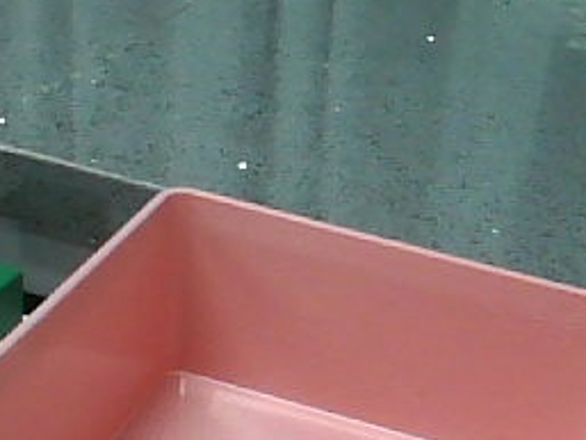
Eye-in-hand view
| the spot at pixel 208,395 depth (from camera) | 55.7 centimetres |
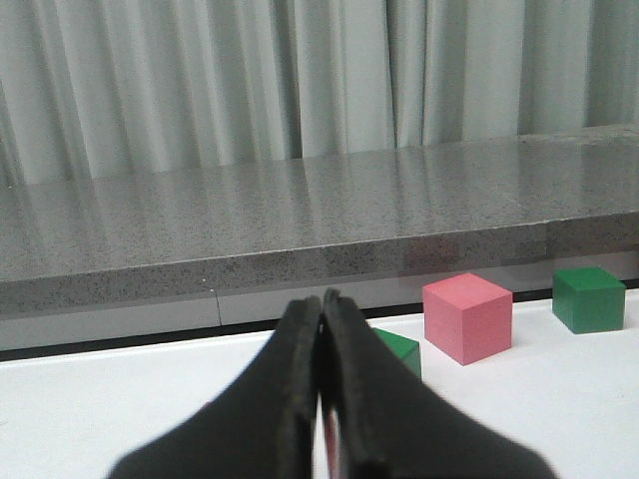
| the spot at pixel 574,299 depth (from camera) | 49.3 centimetres |
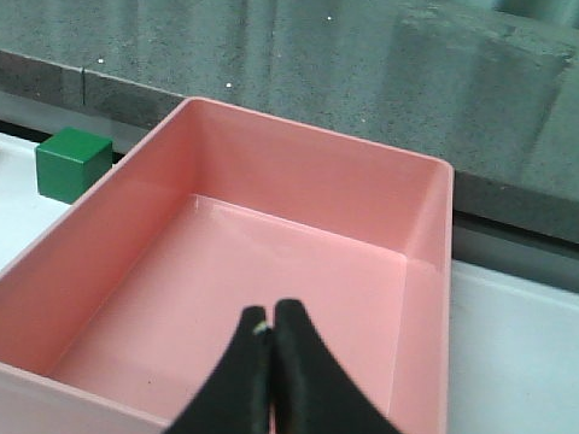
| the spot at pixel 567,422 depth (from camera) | 43.5 centimetres |
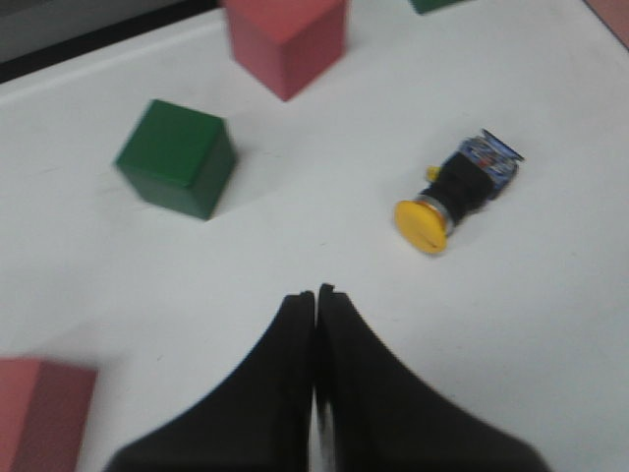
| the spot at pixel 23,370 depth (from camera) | 23.1 centimetres |
